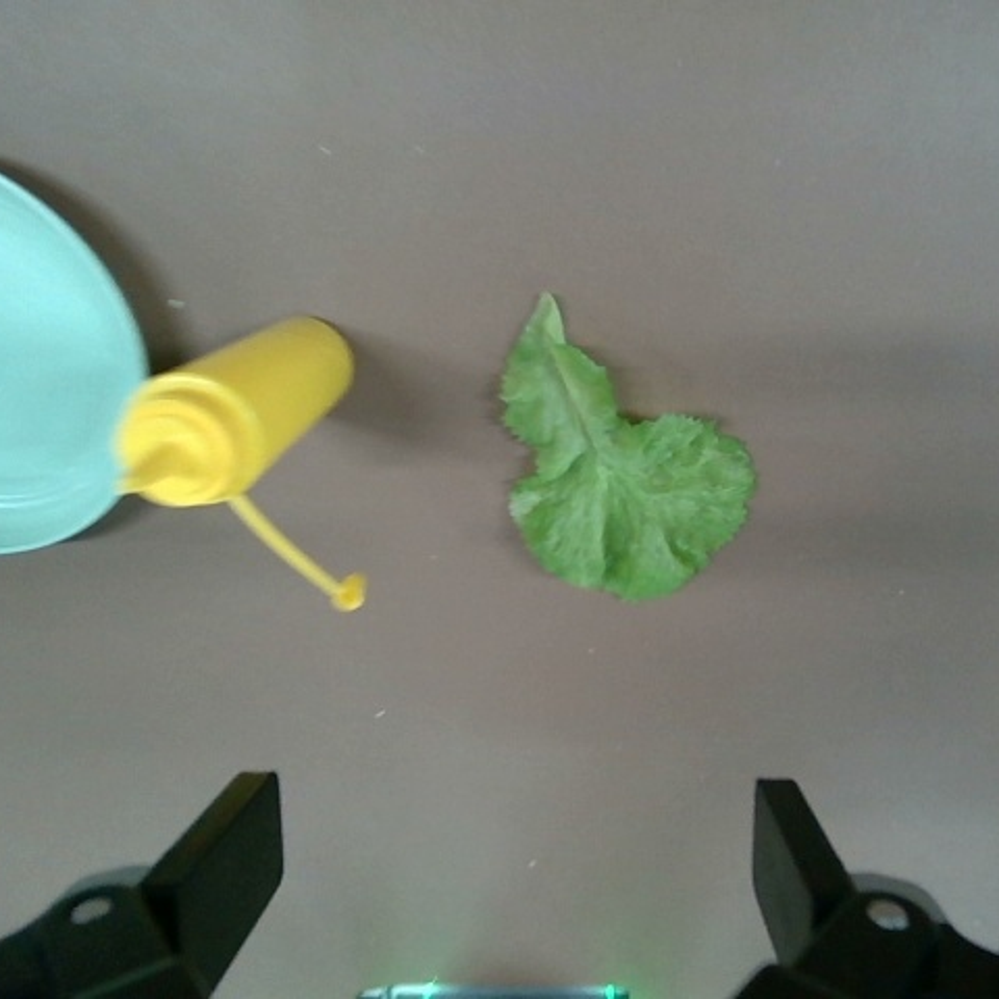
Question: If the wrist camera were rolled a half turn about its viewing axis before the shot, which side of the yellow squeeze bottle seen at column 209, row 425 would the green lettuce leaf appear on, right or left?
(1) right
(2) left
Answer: (2)

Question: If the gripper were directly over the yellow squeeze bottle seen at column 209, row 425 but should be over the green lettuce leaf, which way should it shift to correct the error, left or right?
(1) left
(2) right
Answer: (2)

